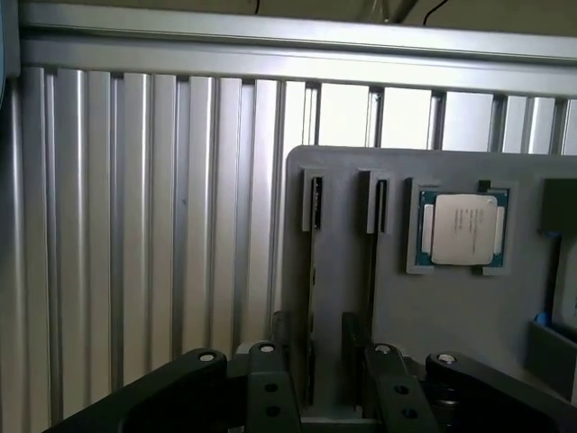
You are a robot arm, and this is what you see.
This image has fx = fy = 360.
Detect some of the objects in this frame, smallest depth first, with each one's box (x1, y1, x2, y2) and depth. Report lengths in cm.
1. black plastic part: [245, 342, 301, 433], 7.7 cm
2. black plastic part: [426, 353, 577, 433], 8.7 cm
3. black plastic part: [46, 349, 227, 433], 8.9 cm
4. black plastic part: [541, 179, 577, 236], 20.6 cm
5. silver CPU chip: [431, 194, 498, 265], 20.7 cm
6. gray plastic tray: [282, 147, 577, 414], 22.6 cm

